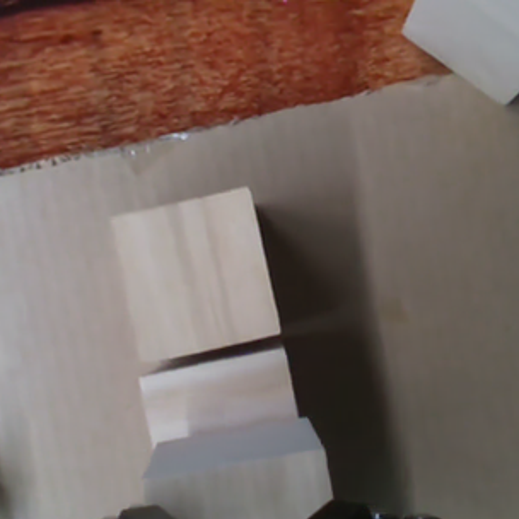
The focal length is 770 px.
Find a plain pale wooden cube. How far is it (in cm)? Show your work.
Pixel: (224, 393)
Opposite edges: (146, 411), (290, 382)
Apparent size = √((290 - 146)² + (411 - 382)²) = 147 px
Real size ≈ 5.9 cm
Depth = focal length · real size / apparent size = 770 · 5.9 / 147 = 30.9 cm
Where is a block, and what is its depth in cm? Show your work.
Pixel: (190, 248)
Opposite edges: (179, 203), (211, 348)
Apparent size = √((211 - 179)² + (348 - 203)²) = 148 px
Real size ≈ 5.9 cm
Depth = focal length · real size / apparent size = 770 · 5.9 / 148 = 30.7 cm
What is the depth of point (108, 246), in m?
0.368
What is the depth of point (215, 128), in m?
0.369
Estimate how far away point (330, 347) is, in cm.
36.9
